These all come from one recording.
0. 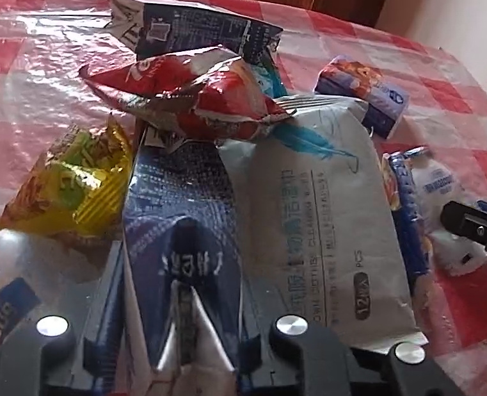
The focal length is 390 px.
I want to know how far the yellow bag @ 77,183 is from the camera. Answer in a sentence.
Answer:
The distance from the camera to the yellow bag @ 77,183 is 140mm.
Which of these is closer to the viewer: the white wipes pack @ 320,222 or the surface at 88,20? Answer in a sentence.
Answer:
Looking at the white wipes pack @ 320,222 and the surface at 88,20, the camera sits closer to the white wipes pack @ 320,222.
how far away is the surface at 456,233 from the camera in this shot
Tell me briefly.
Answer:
Measured from the camera, the surface at 456,233 is 228mm away.
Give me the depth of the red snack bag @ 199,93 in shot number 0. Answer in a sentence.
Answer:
From the lens, the red snack bag @ 199,93 in shot number 0 is about 151mm away.
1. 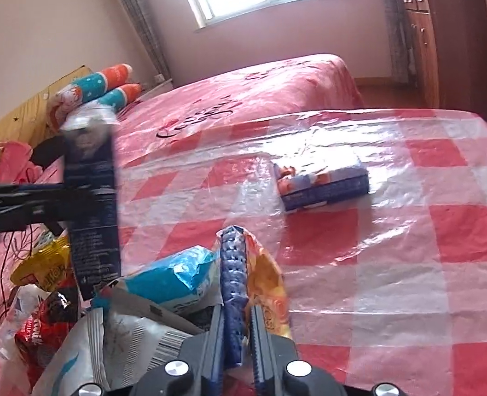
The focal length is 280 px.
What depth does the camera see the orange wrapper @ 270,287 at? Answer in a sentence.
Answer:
Judging by eye, the orange wrapper @ 270,287 is 133mm from the camera.
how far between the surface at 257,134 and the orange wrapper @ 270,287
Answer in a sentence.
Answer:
distance from the surface at 257,134 to the orange wrapper @ 270,287 is roughly 276mm
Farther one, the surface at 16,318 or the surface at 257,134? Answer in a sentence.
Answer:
Of the surface at 16,318 and the surface at 257,134, the one with the larger depth is the surface at 257,134.
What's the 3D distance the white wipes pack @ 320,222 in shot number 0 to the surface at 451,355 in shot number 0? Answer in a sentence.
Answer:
The straight-line distance between the white wipes pack @ 320,222 in shot number 0 and the surface at 451,355 in shot number 0 is 125mm.
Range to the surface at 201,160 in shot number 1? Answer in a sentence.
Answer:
Along the camera's viewing axis, the surface at 201,160 in shot number 1 is 378mm out.
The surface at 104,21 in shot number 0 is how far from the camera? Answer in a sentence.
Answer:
Judging by eye, the surface at 104,21 in shot number 0 is 315mm from the camera.
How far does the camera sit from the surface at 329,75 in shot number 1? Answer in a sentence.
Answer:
The estimated depth of the surface at 329,75 in shot number 1 from the camera is 1109mm.
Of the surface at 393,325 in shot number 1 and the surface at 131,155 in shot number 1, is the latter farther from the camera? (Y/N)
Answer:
Y.
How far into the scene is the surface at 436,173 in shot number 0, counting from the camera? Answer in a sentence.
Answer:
The surface at 436,173 in shot number 0 has a depth from the camera of 255mm.
